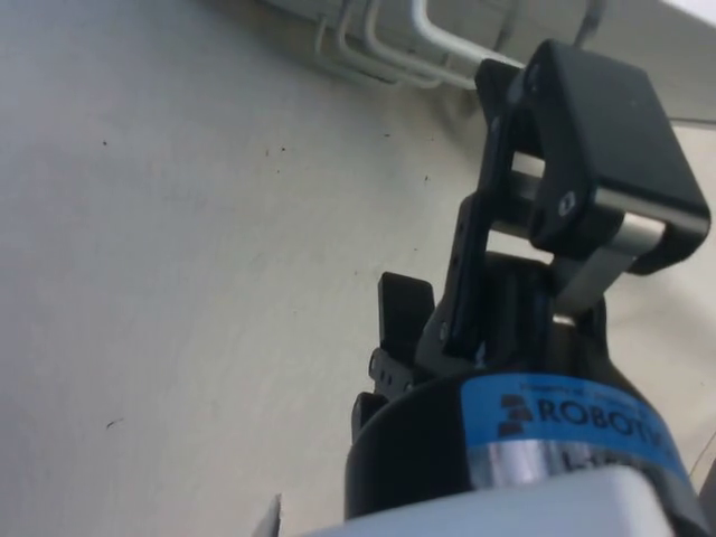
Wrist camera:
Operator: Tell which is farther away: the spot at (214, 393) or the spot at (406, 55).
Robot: the spot at (214, 393)
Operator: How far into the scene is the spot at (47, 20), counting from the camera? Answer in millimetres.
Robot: 470 millimetres
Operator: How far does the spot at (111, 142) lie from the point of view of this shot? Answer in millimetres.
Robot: 498 millimetres
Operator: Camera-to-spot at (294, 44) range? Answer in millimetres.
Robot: 503 millimetres
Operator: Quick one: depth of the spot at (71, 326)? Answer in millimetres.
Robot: 526 millimetres
